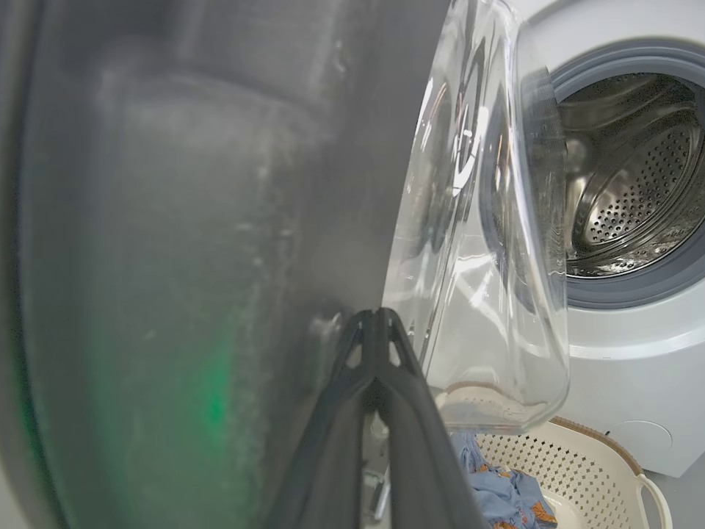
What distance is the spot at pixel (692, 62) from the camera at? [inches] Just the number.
12.7
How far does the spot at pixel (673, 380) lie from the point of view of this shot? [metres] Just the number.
0.467
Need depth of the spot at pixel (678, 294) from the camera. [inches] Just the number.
17.0
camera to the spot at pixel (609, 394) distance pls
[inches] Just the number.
20.2
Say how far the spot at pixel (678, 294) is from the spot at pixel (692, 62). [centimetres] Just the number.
27.8
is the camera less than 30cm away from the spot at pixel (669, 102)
nope
